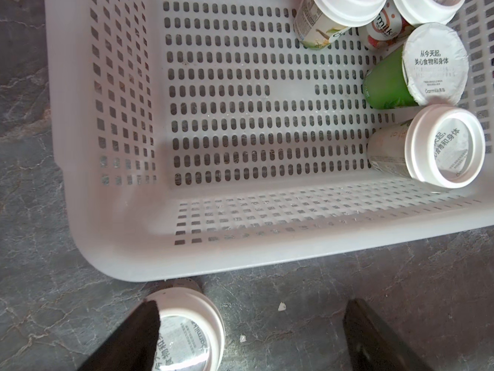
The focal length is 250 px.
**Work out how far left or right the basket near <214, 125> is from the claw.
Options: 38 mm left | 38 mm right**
38 mm left

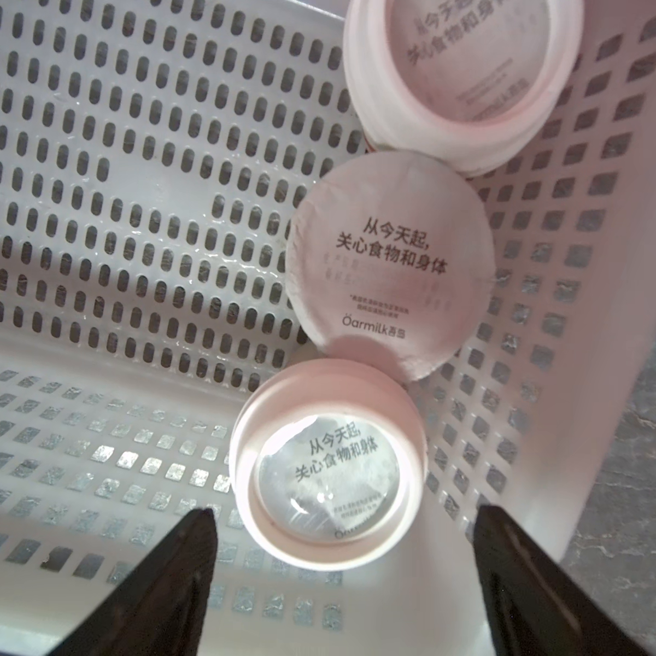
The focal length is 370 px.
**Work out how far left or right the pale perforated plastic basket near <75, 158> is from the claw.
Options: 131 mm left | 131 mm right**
131 mm left

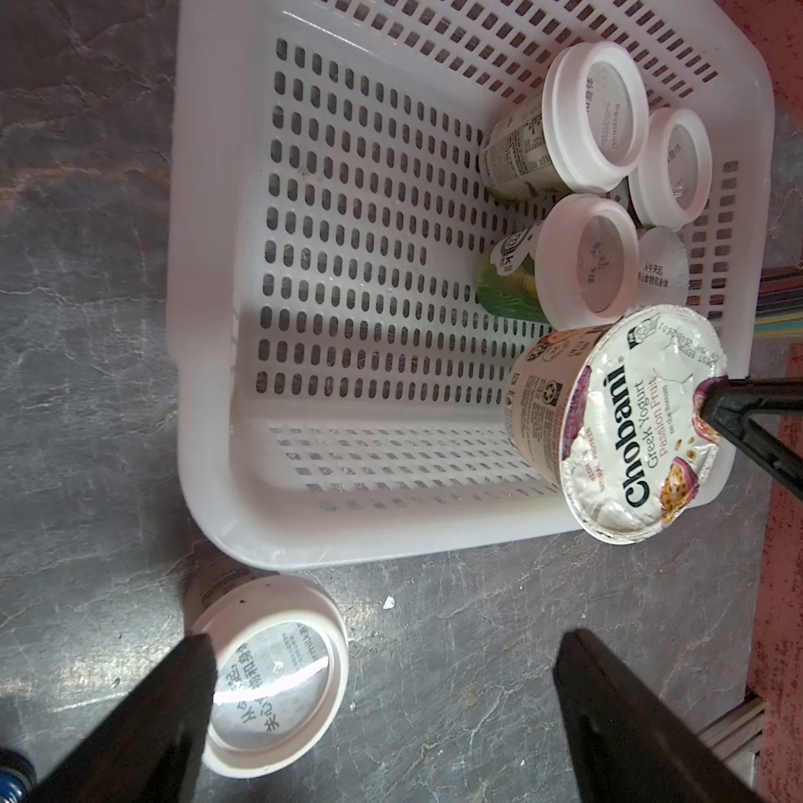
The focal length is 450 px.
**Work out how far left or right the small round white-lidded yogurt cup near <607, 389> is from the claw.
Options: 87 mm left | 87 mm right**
87 mm right

